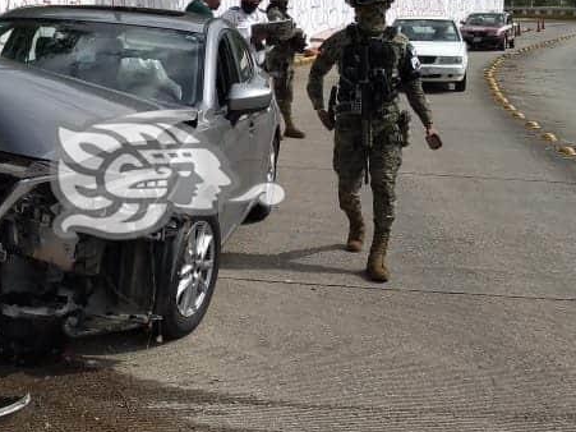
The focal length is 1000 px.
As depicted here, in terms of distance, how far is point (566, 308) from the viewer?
592cm

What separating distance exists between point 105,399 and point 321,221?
3.83m

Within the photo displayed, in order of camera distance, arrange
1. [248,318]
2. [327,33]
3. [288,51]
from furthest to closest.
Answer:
[327,33] > [288,51] > [248,318]

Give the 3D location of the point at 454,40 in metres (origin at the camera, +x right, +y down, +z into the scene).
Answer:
(3.38, -3.62, 20.97)

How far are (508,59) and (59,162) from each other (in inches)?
1125

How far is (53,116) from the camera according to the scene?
414cm

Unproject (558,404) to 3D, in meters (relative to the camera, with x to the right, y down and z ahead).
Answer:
(1.15, 0.81, 4.50)

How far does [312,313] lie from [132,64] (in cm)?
171

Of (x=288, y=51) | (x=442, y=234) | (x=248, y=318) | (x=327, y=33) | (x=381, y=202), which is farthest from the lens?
(x=327, y=33)

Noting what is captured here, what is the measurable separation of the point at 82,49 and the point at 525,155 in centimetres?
727

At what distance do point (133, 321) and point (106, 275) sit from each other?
0.32m

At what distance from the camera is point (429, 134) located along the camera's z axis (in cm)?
658

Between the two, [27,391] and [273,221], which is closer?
[27,391]

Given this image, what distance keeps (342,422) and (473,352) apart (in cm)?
116

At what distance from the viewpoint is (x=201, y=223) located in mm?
4884

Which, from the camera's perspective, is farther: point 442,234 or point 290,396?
point 442,234

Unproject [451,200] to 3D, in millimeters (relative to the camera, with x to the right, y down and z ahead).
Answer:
(1411, -144, 8955)

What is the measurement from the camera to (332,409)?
4.29 meters

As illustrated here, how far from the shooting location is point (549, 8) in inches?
3183

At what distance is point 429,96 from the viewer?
64.3 feet

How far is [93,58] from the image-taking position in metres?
5.60

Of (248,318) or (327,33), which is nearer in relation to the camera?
(248,318)

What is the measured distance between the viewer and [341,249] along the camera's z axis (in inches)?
276
